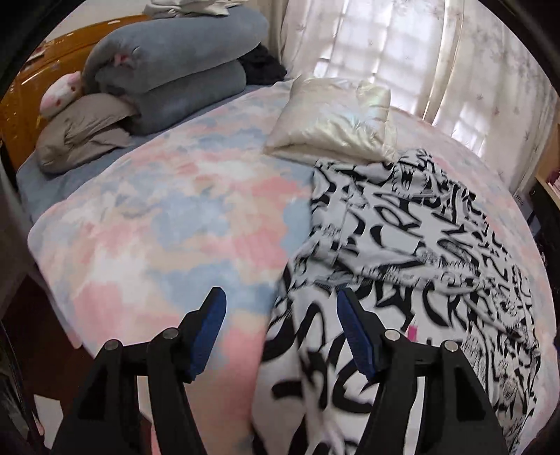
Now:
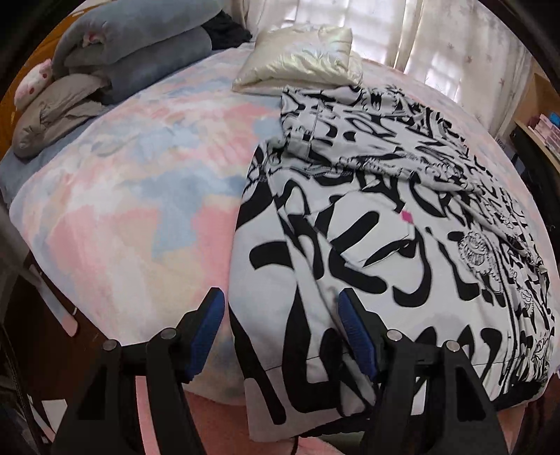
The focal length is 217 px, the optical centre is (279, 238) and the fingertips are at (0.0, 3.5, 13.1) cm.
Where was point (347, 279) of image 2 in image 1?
[344, 406]
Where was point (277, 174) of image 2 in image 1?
[301, 291]
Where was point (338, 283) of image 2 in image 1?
[335, 411]
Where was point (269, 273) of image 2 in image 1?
[285, 405]
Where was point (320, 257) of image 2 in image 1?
[326, 390]
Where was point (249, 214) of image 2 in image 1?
[274, 352]
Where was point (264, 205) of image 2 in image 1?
[287, 344]
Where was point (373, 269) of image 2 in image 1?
[367, 393]
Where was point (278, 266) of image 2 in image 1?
[292, 400]
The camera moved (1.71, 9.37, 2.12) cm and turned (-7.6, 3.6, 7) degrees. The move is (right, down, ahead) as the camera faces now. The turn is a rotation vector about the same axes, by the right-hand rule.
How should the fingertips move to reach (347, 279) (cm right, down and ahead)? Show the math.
Same point in image 1: (344, 406)
Lens distortion: too large to triangulate
Depth ≈ 14.3 cm
Right of the camera ≈ 4.7 cm
Down from the camera ≈ 2.8 cm
From the fingertips = (right, down, depth) - fingertips = (4.7, 2.8, 14.3) - (0.0, 3.5, 13.1) = (4.7, -0.7, 1.2) cm
Would the fingertips close on that exact spot? maybe
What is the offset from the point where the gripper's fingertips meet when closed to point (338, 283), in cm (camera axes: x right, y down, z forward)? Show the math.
Same point in image 1: (335, 411)
Lens distortion: too large to triangulate
Depth ≈ 13.8 cm
Right of the camera ≈ 4.0 cm
Down from the camera ≈ 3.0 cm
From the fingertips = (right, down, depth) - fingertips = (4.0, 3.0, 13.8) - (0.0, 3.5, 13.1) = (4.0, -0.5, 0.7) cm
Would the fingertips close on that exact spot? maybe
